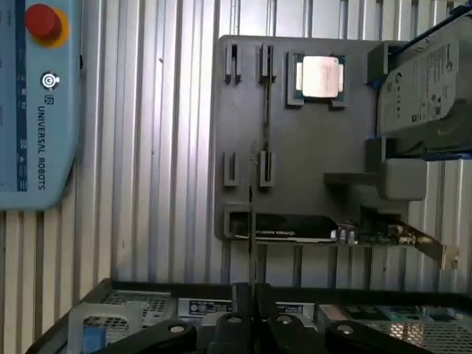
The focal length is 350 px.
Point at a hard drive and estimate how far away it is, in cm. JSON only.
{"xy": [441, 103], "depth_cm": 27.3}
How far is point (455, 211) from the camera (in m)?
0.395
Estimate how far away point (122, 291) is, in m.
0.369
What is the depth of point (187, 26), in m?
0.377
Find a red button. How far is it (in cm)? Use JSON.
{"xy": [43, 24], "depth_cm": 31.0}
